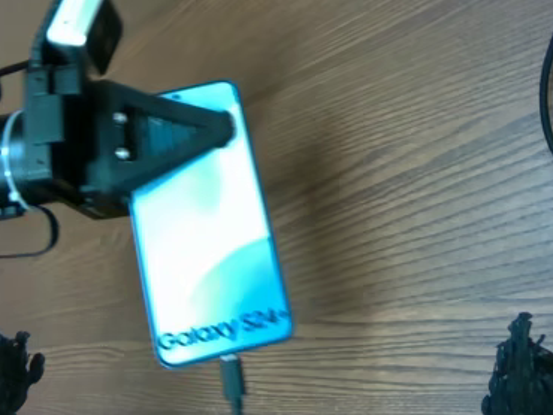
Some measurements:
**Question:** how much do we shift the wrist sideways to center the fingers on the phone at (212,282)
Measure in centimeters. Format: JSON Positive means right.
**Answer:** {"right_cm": -2.8}

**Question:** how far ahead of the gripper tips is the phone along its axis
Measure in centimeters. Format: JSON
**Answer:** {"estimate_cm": 14.1}

